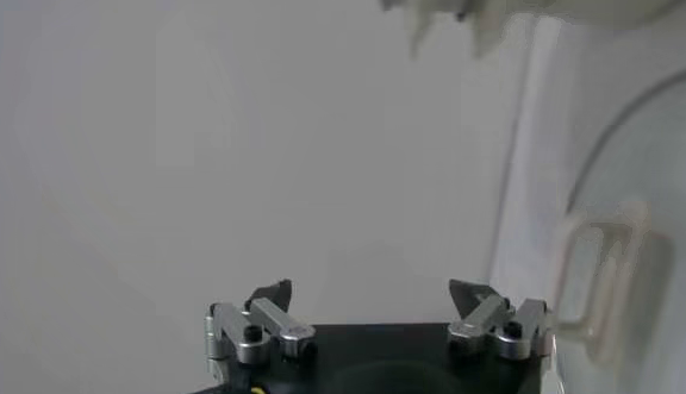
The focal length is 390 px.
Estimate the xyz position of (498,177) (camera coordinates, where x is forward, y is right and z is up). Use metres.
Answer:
(0.630, 0.253, 0.031)

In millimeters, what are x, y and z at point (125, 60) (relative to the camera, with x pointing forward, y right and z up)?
(683, -379, 238)

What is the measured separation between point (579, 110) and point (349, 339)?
0.39 metres

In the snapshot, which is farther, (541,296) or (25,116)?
(25,116)

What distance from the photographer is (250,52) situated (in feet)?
2.14

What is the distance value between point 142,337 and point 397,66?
2.223 ft

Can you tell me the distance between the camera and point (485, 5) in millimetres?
282

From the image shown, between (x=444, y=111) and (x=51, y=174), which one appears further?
(x=51, y=174)

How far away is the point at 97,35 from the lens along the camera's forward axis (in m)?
0.68

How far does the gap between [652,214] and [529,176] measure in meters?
0.27

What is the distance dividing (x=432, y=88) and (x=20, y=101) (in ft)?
2.42

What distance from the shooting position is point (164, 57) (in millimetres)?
674

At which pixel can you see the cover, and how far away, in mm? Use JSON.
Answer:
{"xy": [633, 175], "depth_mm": 298}

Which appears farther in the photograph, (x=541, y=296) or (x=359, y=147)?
(x=359, y=147)

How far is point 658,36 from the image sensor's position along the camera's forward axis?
29.8 centimetres

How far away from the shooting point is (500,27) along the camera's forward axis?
28.1cm

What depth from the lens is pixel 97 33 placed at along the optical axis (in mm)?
683

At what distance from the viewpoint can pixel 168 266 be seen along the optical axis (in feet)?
2.35
